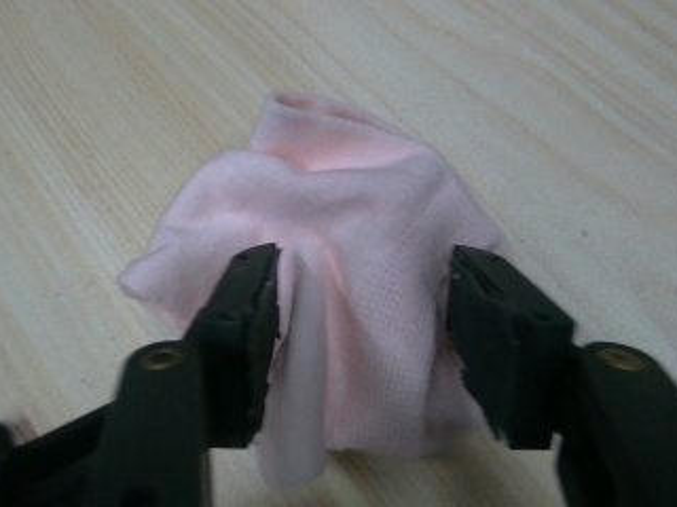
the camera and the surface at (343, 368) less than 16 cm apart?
yes
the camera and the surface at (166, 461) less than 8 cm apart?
yes
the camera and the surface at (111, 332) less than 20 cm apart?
yes
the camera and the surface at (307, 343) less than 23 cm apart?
yes
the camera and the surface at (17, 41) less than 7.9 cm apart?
no
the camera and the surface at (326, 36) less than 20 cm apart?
yes
